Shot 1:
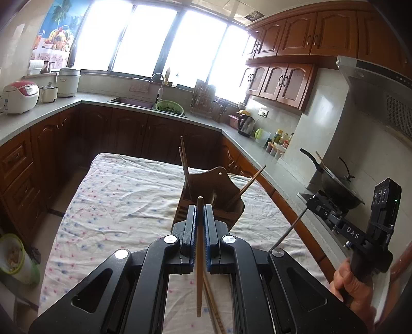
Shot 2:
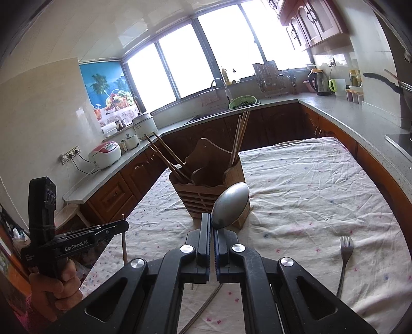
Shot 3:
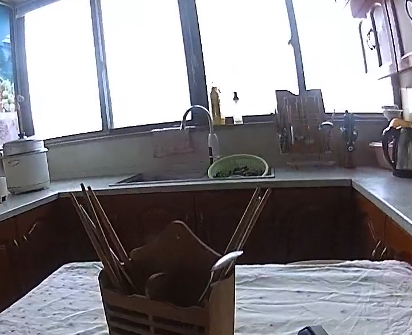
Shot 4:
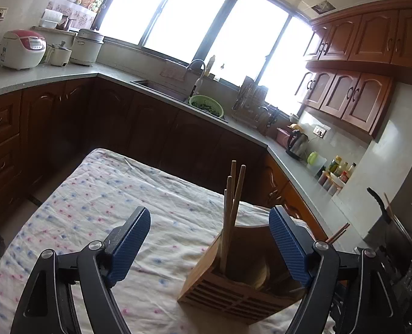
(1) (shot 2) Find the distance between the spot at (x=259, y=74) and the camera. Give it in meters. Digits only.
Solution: 1.38
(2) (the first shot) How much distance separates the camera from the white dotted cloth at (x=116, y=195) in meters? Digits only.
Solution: 0.42
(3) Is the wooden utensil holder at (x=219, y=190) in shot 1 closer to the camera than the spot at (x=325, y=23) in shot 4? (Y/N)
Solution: Y
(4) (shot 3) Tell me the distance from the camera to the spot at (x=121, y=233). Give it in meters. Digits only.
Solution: 1.66
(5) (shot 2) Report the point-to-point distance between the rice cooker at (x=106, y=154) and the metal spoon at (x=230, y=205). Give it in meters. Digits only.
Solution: 1.40
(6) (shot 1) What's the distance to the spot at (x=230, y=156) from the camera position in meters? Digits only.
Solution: 1.30
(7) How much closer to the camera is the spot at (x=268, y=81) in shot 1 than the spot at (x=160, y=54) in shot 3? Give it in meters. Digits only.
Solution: 1.01
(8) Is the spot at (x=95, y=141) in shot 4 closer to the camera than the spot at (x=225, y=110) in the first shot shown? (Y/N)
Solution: Y
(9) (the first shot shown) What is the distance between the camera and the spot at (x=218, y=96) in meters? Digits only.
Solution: 2.01
